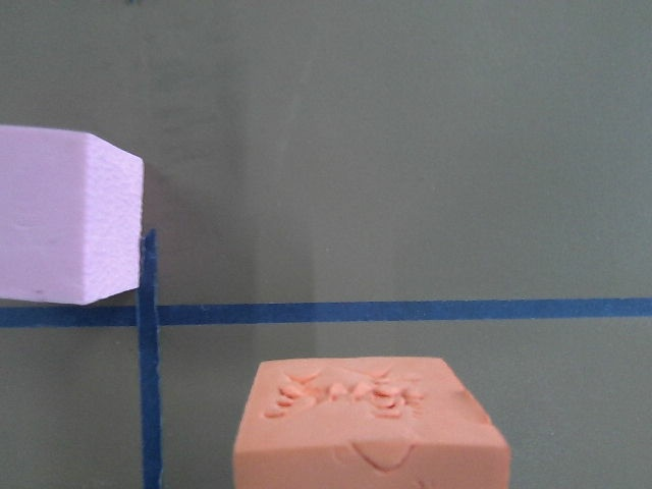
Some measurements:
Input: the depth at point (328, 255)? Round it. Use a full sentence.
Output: Point (328, 255) has a depth from the camera of 23 centimeters.
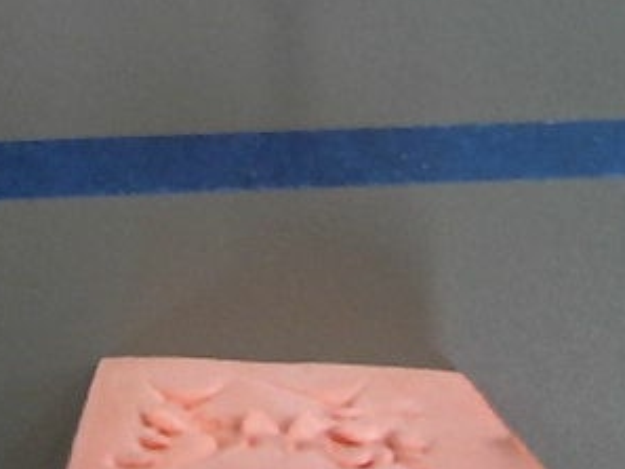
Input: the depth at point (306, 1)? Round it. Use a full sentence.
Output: Point (306, 1) has a depth from the camera of 16 centimeters.
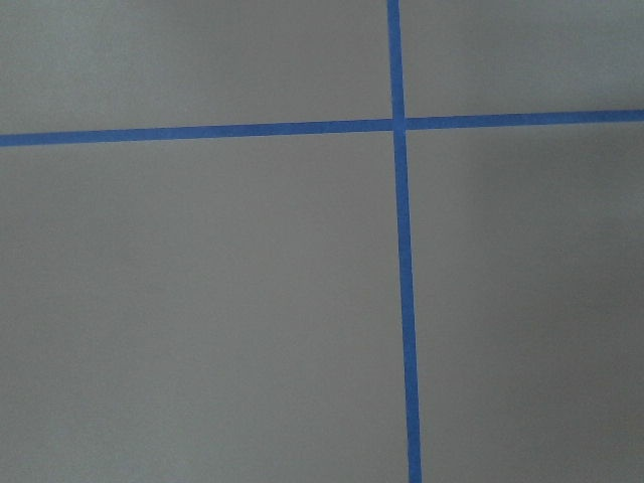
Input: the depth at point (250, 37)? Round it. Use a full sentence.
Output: Point (250, 37) has a depth from the camera of 38 centimeters.
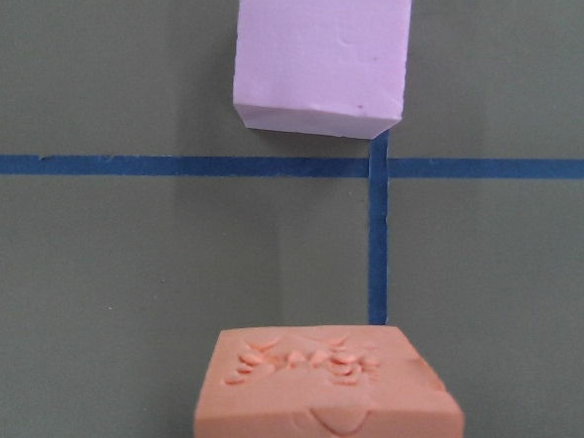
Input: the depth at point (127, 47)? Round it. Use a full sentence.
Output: Point (127, 47) has a depth from the camera of 22 centimeters.
